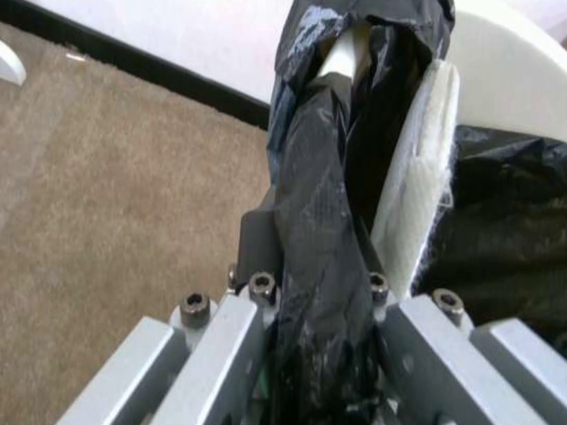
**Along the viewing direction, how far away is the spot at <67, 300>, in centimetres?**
45.9 cm

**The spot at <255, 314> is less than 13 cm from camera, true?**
Yes

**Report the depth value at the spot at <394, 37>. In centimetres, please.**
12.2 cm

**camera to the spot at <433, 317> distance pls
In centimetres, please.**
8.6 cm

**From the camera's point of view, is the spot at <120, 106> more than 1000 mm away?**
No

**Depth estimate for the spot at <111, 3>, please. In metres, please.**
0.606 m

